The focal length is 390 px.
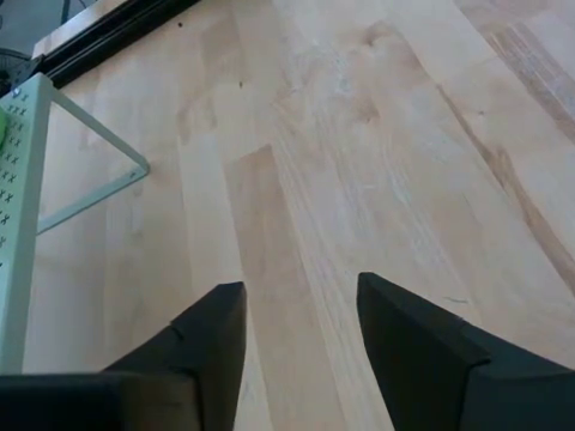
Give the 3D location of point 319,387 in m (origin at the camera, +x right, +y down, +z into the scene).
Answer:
(0.020, 0.109, 0.245)

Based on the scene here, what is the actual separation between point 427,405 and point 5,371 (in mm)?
193

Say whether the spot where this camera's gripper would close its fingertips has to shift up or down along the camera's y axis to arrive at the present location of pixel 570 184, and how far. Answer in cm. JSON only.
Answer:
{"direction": "up", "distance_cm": 3.8}

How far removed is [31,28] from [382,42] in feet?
12.232

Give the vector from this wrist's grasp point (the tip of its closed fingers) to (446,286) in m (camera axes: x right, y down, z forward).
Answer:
(0.094, 0.023, 0.133)

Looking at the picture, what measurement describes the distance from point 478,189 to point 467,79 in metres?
0.094

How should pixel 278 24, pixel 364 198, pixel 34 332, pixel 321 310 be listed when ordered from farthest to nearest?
pixel 278 24 > pixel 34 332 > pixel 364 198 > pixel 321 310

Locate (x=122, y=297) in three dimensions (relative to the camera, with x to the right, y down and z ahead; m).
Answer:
(-0.149, 0.074, 0.339)

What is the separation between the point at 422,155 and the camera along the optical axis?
11.31 inches

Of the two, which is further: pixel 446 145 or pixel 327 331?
pixel 446 145

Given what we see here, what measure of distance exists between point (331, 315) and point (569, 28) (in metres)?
0.263

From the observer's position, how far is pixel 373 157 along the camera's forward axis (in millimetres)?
302

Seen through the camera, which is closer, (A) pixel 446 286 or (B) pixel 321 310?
(A) pixel 446 286

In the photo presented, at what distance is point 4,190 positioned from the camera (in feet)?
0.777

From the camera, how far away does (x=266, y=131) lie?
0.357m

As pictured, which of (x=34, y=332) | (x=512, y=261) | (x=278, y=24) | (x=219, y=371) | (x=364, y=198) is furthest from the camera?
(x=278, y=24)

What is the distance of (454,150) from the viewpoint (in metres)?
0.280

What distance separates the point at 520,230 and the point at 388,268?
8.0 centimetres

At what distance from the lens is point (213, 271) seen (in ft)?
1.028

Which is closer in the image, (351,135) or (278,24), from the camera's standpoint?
(351,135)

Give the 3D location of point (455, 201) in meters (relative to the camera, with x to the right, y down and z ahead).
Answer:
(0.111, -0.009, 0.264)

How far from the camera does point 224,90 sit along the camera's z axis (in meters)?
0.405

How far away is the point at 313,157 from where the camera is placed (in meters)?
0.324

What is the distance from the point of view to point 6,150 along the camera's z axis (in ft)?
0.846

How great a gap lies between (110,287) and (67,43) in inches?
16.31

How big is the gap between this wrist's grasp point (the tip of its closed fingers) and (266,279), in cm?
18.5

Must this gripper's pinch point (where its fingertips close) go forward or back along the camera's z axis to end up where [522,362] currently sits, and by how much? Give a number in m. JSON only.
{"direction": "back", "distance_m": 0.048}
